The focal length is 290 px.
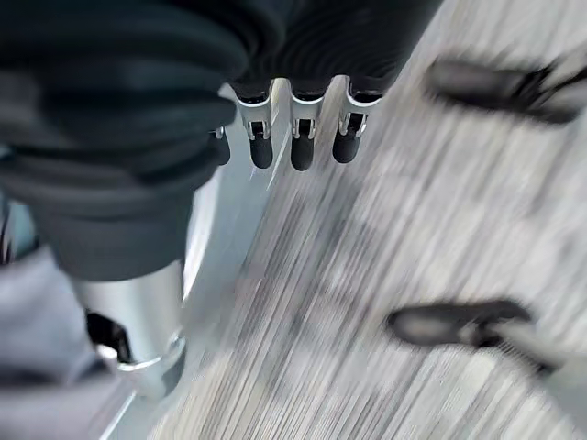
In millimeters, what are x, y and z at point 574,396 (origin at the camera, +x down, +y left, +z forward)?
(131, -238, 229)

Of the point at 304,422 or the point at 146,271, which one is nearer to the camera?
the point at 146,271

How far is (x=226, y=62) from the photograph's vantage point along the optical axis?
6.6cm

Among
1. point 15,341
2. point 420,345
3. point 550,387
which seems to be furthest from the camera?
point 420,345

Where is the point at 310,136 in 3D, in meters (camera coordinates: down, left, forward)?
(-0.058, -0.018, 0.171)

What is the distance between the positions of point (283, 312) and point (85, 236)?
41.1 cm

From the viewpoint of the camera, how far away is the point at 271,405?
0.479 metres

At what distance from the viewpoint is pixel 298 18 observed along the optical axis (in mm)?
68

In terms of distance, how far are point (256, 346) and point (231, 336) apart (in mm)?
43

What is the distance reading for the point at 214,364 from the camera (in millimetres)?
488

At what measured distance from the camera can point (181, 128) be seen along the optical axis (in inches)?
2.41

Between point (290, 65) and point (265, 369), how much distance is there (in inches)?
18.63

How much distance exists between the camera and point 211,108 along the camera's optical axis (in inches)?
2.66

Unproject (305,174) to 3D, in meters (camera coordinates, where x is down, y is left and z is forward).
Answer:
(-0.086, -0.038, 0.420)

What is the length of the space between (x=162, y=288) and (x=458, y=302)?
436mm

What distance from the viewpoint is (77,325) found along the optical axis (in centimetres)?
17.5

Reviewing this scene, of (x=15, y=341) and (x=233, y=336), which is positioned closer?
(x=15, y=341)

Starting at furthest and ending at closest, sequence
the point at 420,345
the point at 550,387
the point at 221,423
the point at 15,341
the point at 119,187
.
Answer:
the point at 221,423 → the point at 420,345 → the point at 550,387 → the point at 15,341 → the point at 119,187

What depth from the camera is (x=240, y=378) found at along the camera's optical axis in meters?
0.483

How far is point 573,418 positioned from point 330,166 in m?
0.348

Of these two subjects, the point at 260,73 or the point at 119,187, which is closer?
the point at 119,187

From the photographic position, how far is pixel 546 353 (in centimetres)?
28.9

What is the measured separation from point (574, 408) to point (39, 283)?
383mm
